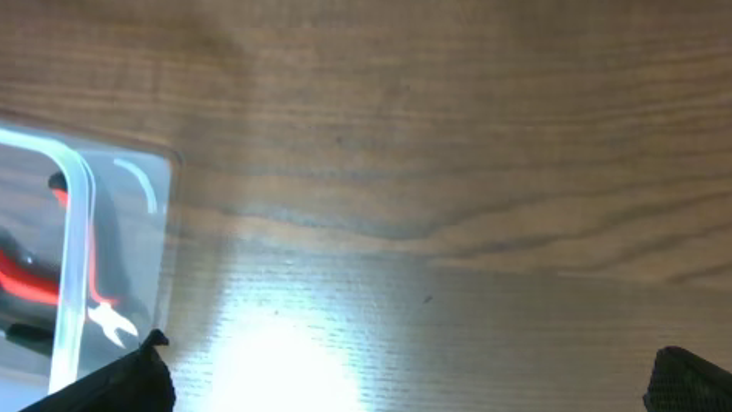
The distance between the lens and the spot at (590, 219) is 11.1 inches.
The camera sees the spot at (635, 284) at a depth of 11.1 inches.
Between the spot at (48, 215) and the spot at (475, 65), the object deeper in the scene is the spot at (48, 215).
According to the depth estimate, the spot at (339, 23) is 11.3 inches from the camera.
